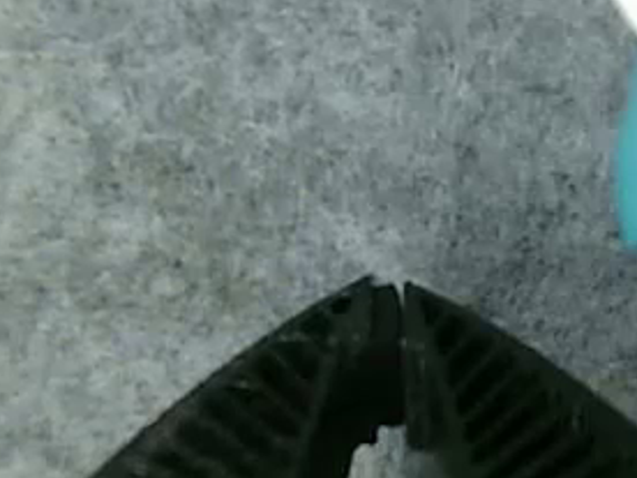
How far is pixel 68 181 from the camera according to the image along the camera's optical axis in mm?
141

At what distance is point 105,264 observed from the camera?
5.54 inches

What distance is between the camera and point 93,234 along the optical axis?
0.141 metres

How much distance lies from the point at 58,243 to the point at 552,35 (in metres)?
0.069

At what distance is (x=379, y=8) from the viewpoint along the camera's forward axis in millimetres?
135

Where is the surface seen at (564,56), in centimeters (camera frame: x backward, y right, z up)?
(-13.3, 3.2, 2.4)

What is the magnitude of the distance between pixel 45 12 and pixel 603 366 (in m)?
0.085

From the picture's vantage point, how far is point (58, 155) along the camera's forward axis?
5.54 inches

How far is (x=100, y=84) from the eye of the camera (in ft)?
0.459

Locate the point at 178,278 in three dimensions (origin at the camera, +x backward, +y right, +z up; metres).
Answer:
(-0.140, -0.018, -0.005)

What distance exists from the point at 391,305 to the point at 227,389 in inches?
1.02

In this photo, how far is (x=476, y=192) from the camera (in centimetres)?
13.5

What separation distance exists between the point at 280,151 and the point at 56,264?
0.032 meters

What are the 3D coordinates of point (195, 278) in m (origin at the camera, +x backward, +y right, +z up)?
(-0.140, -0.016, -0.005)

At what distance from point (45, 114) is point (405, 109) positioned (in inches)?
1.82

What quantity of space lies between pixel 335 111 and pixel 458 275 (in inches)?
1.05

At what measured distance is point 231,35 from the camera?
0.137 m

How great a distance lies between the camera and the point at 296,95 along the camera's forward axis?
137 mm
